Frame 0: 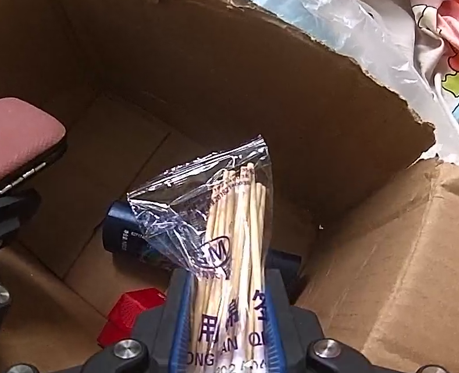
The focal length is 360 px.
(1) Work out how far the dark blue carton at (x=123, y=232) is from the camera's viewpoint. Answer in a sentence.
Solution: From the look of it, the dark blue carton at (x=123, y=232) is 233 millimeters from the camera.
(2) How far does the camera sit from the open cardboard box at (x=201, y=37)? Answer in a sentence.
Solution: The camera sees the open cardboard box at (x=201, y=37) at a depth of 173 millimeters.
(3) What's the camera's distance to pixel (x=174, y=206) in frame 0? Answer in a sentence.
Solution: The depth at pixel (x=174, y=206) in frame 0 is 141 millimeters.
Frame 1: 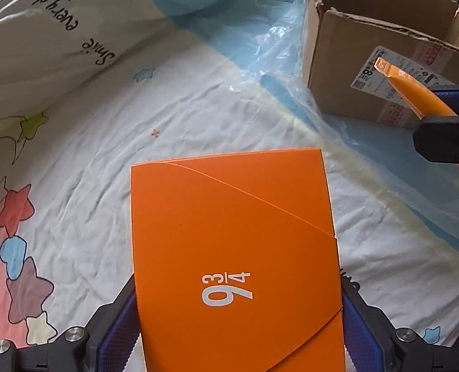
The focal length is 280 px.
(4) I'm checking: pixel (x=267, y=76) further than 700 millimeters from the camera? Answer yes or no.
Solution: No.
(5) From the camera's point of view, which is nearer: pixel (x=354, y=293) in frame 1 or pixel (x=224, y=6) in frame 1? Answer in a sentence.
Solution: Of pixel (x=354, y=293) in frame 1 and pixel (x=224, y=6) in frame 1, the shallower in depth is pixel (x=354, y=293) in frame 1.
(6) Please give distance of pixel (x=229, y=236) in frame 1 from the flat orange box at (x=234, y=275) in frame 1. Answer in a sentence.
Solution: Measured in 3D, the distance from pixel (x=229, y=236) in frame 1 to the flat orange box at (x=234, y=275) in frame 1 is 14 millimeters.
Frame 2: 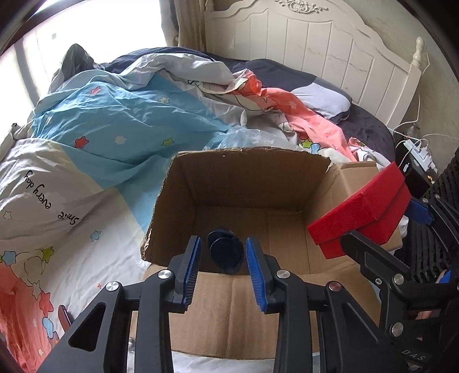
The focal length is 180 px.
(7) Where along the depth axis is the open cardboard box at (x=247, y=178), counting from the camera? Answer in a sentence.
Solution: From the lens, the open cardboard box at (x=247, y=178) is about 292 millimeters away.
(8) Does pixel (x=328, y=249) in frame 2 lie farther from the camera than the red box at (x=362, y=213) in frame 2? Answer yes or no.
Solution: Yes.
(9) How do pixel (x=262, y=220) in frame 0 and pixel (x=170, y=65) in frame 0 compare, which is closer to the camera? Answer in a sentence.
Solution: Of pixel (x=262, y=220) in frame 0 and pixel (x=170, y=65) in frame 0, the lower depth value goes to pixel (x=262, y=220) in frame 0.
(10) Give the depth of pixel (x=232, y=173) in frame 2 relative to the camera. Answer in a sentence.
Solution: The depth at pixel (x=232, y=173) in frame 2 is 285 millimeters.
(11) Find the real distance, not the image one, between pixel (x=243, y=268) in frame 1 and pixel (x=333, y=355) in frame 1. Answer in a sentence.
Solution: Pixel (x=243, y=268) in frame 1 and pixel (x=333, y=355) in frame 1 are 49 millimeters apart.
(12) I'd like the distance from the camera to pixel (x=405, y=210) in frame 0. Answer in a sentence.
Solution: The camera is separated from pixel (x=405, y=210) in frame 0 by 138 millimeters.
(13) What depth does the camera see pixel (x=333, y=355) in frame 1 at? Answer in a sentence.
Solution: The camera sees pixel (x=333, y=355) in frame 1 at a depth of 84 millimeters.
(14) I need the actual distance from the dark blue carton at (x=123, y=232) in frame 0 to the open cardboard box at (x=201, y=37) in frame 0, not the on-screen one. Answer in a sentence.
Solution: A straight line from the dark blue carton at (x=123, y=232) in frame 0 to the open cardboard box at (x=201, y=37) in frame 0 would be 136 millimeters long.
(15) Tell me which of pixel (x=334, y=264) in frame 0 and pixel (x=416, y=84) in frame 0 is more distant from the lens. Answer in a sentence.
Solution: In terms of distance to the camera, between pixel (x=334, y=264) in frame 0 and pixel (x=416, y=84) in frame 0 the larger belongs to pixel (x=416, y=84) in frame 0.
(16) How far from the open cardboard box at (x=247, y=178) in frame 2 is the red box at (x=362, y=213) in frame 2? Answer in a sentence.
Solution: The distance from the red box at (x=362, y=213) in frame 2 to the open cardboard box at (x=247, y=178) in frame 2 is 223 millimeters.
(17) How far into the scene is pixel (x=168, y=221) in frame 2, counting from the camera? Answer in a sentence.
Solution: In camera coordinates, pixel (x=168, y=221) in frame 2 has a depth of 225 millimeters.
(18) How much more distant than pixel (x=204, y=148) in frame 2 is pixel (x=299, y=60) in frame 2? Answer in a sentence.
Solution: Measured from the camera, pixel (x=299, y=60) in frame 2 sits behind pixel (x=204, y=148) in frame 2 by 325 millimeters.
